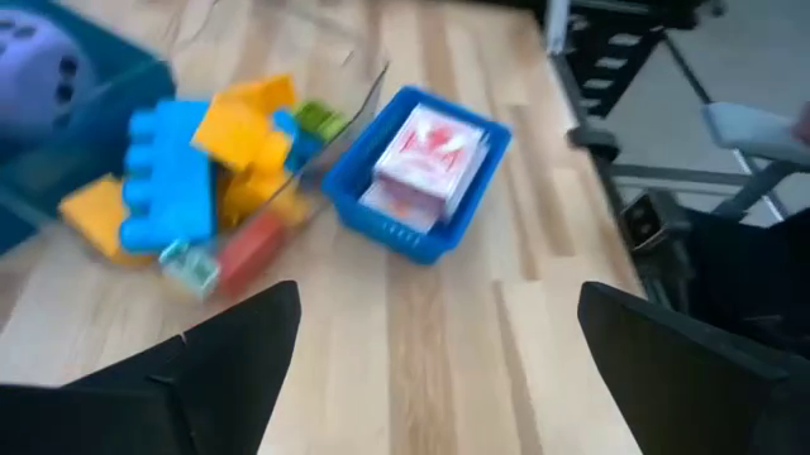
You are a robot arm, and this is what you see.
Before grasping the long blue brick @ (170, 176), should you move the gripper right?
no
how much to nudge the hand left or right for the yellow brick @ (94, 209)
Give it in centimetres. Number only. Count right as positive.
-24.0
Advance the TCP 8.4 cm along its approach direction: would it remain short of the yellow brick @ (94, 209)?
yes
